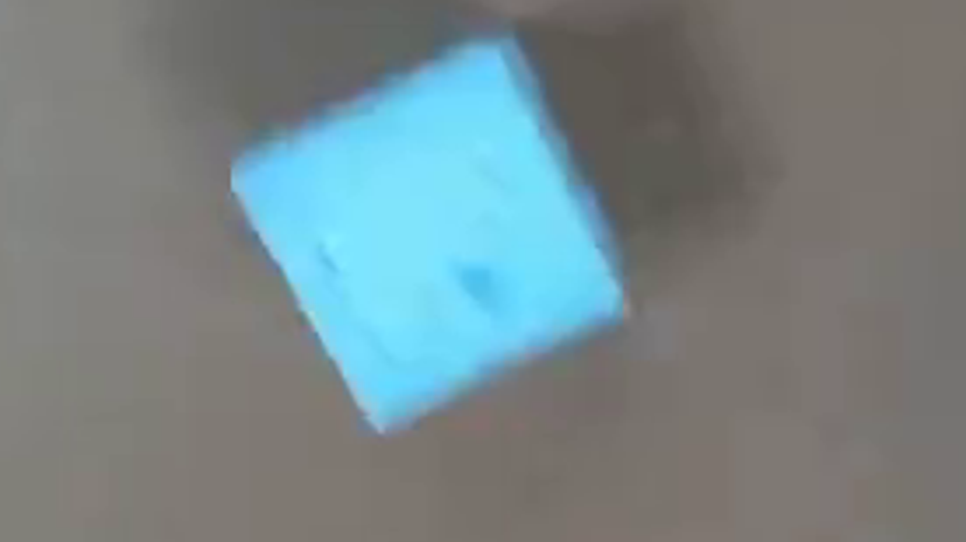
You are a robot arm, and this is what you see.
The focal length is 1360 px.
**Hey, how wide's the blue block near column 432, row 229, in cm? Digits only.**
6.2

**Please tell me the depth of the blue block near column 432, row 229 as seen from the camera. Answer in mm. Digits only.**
270

